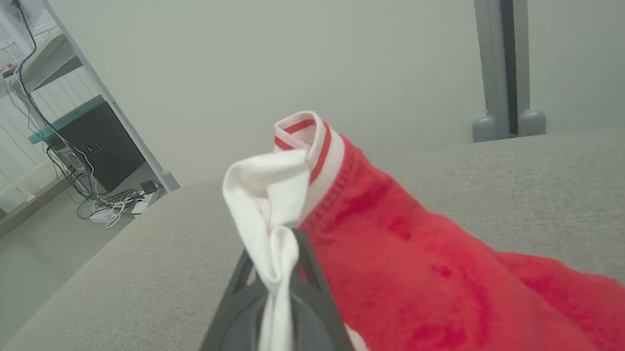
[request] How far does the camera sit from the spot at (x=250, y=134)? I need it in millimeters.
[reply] 870
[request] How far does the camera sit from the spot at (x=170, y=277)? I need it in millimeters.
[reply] 362
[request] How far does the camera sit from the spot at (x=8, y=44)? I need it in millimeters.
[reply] 2027
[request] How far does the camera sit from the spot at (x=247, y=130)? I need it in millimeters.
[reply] 863
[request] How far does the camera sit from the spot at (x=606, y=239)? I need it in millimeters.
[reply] 214
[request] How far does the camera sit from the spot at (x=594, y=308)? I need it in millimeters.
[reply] 167
